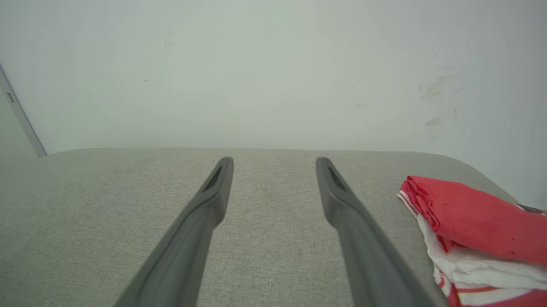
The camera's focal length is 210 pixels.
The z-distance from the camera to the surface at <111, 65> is 65.3 centimetres.
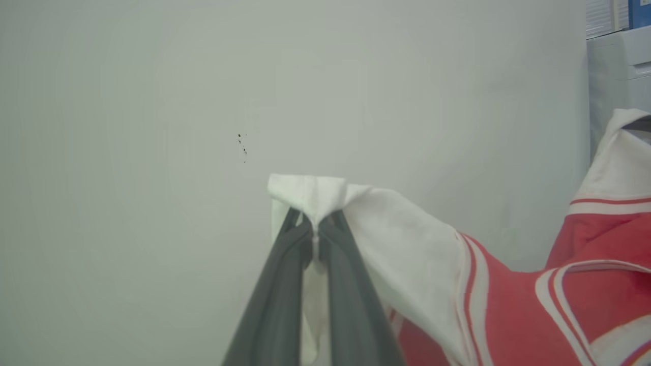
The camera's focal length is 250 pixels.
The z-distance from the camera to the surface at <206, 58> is 39.9 centimetres.
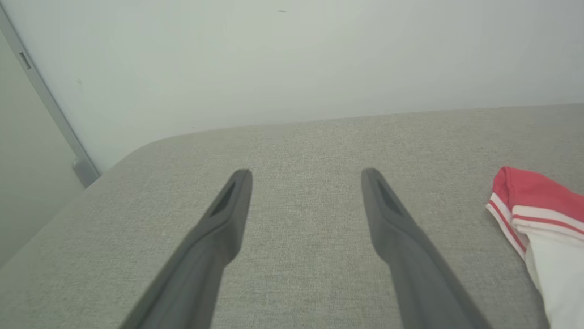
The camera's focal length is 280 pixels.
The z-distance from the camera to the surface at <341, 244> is 23.1 centimetres.
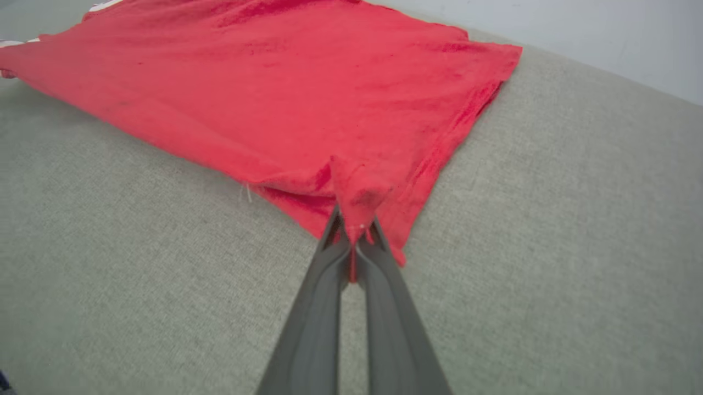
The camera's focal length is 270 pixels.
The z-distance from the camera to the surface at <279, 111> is 21.4 centimetres.
